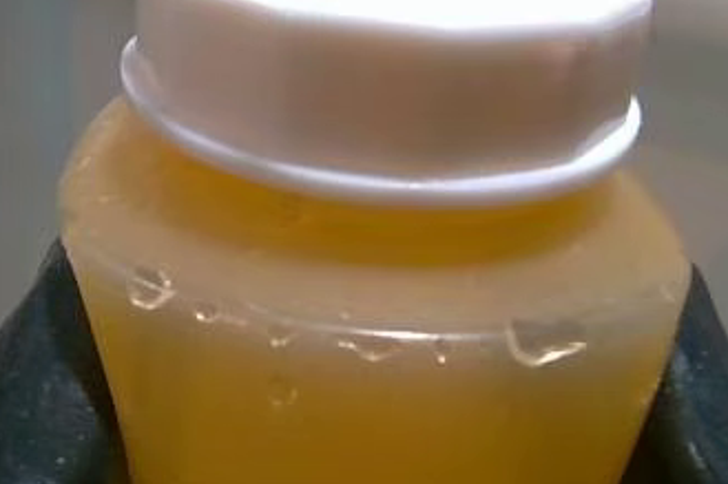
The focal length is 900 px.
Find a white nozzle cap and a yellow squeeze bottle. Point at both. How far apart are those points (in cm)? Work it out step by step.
White nozzle cap: pixel (324, 58), depth ~ 5.5 cm
Yellow squeeze bottle: pixel (315, 213), depth ~ 5.9 cm
Gap in the image plane ~ 1.0 cm
Depth gap = 5.9 - 5.5 = 0.4 cm
Distance = sqrt(gap in the image plane**2 + depth gap**2) = sqrt(1.0**2 + 0.4**2) = 1.1 cm
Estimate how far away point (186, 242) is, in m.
0.06
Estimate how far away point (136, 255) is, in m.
0.06
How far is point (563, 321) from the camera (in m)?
0.06
